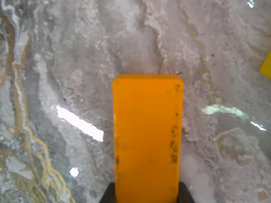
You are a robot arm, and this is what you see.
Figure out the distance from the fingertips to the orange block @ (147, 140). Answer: 1.4 in
